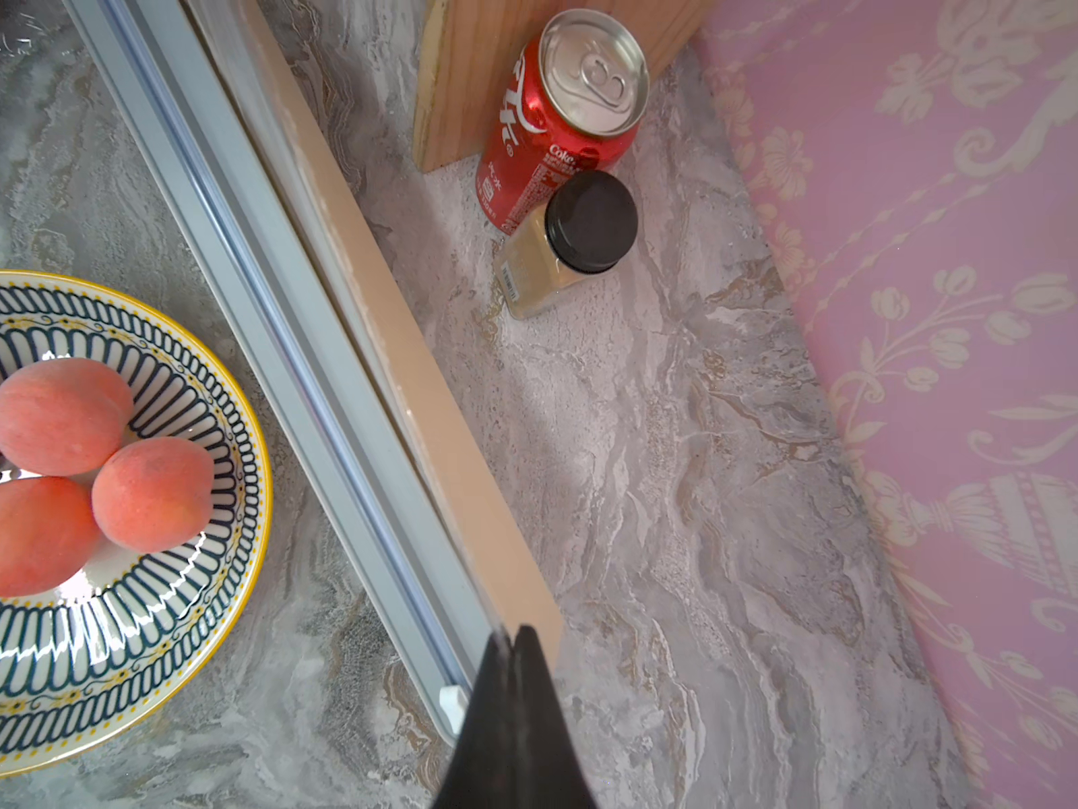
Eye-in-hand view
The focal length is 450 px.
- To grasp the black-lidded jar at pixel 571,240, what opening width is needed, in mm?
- Close to 43 mm.
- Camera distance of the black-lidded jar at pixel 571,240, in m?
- It's about 0.206 m away.
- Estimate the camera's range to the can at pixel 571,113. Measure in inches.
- Estimated at 7.9 in.
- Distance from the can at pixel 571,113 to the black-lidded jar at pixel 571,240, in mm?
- My estimate is 51 mm.
